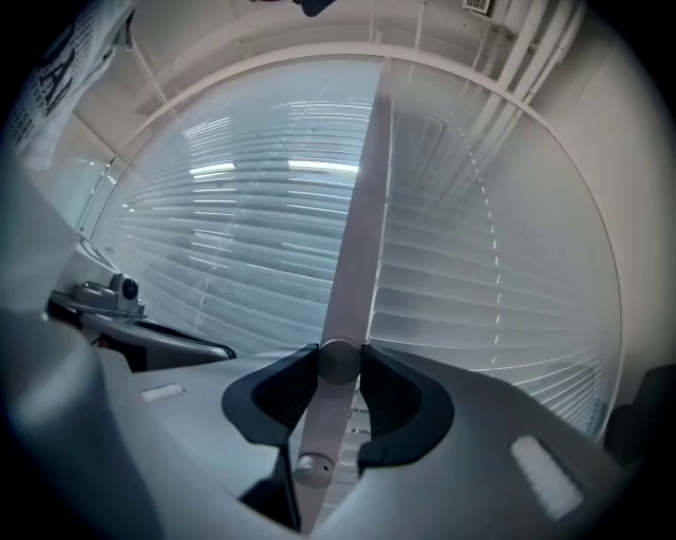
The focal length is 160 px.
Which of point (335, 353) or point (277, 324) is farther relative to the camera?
point (277, 324)

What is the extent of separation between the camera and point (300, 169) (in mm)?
204

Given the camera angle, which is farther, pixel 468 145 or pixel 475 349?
pixel 468 145

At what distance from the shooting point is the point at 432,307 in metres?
0.135

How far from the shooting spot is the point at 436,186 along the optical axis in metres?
0.177

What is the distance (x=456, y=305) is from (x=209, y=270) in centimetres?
28.3

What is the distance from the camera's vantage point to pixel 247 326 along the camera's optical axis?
0.147 meters

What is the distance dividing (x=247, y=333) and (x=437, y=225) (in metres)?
0.235

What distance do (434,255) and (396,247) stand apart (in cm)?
4.1

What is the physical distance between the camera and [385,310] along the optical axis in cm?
13.7

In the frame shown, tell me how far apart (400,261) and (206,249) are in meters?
0.242

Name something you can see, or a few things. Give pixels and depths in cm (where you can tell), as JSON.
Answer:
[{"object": "flat mullion", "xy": [354, 244]}, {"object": "small round grey knob", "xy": [339, 361], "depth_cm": 9.7}]

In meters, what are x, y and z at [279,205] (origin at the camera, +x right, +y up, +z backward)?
(-0.076, 0.079, -0.188)

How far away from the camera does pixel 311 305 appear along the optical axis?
14.9 cm

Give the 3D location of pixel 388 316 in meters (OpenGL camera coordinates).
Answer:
(0.044, -0.045, -0.135)

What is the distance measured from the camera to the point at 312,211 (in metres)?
0.180

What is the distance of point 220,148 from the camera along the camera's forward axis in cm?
25.2
